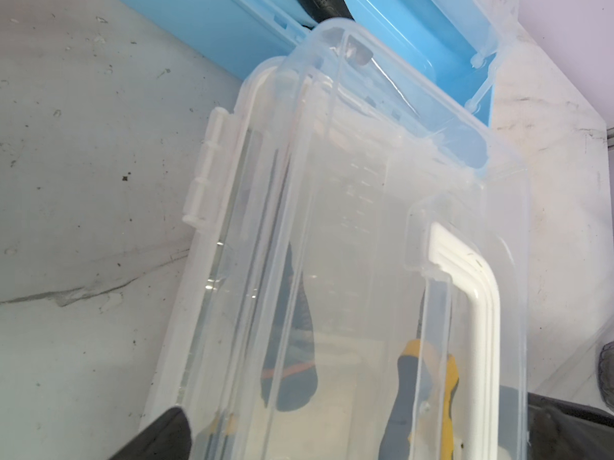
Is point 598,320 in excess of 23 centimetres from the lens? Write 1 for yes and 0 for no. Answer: 1
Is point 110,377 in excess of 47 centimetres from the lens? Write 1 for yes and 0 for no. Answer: 0
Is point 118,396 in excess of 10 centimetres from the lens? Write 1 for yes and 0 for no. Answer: 1
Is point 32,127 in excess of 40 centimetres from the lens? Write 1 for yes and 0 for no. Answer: 0
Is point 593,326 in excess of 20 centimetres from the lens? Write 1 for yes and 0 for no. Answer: 1
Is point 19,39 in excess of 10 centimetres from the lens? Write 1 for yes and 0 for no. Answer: 1
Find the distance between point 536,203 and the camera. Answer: about 42.2 centimetres
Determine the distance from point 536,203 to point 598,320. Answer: about 22.6 centimetres
